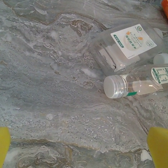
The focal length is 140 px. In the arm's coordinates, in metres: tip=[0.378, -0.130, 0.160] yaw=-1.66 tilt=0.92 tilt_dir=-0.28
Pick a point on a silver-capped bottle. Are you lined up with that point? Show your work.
Silver-capped bottle: pixel (139, 84)
Spot straight below the gripper: (55, 144)
Error right in the picture: about 0.131 m
Error up in the picture: about 0.095 m
Picture right, in the arm's axes = (cos(yaw), sin(yaw)) = (cos(-1.66), sin(-1.66)) = (-0.089, -0.996)
Picture up, in the arm's axes = (-sin(yaw), cos(yaw)) = (0.996, -0.089)
Move = error right * picture right + error up * picture up = 0.131 * (-0.089, -0.996) + 0.095 * (0.996, -0.089) = (0.083, -0.139) m
New position = tip + move = (0.378, -0.130) + (0.083, -0.139) = (0.461, -0.269) m
Distance to move = sqrt(0.083^2 + (-0.139)^2) = 0.162 m
Lined up (within 0.02 m)? 0.162 >= 0.02, so no
